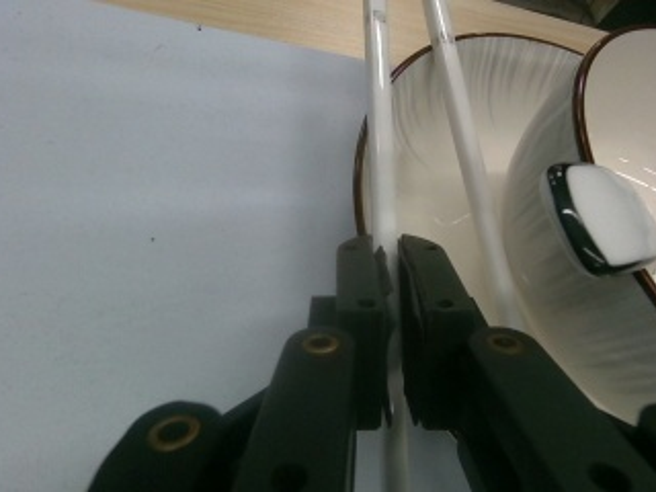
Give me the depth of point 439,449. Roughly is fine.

The camera sees point 439,449 at a depth of 12 centimetres.

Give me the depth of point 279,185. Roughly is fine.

The camera sees point 279,185 at a depth of 15 centimetres.

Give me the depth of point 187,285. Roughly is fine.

The camera sees point 187,285 at a depth of 13 centimetres.

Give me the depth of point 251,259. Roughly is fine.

The camera sees point 251,259 at a depth of 14 centimetres.

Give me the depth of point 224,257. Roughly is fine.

The camera sees point 224,257 at a depth of 14 centimetres.

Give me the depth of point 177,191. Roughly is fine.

The camera sees point 177,191 at a depth of 14 centimetres.

